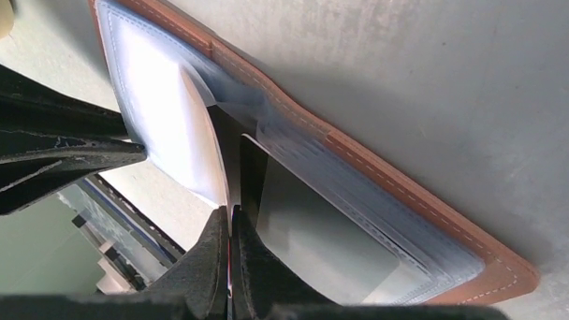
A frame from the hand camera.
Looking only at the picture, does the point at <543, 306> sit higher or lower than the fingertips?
lower
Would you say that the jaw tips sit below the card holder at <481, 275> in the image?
no
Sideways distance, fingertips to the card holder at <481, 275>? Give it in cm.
6.2 right
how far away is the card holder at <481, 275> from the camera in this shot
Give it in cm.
9.9
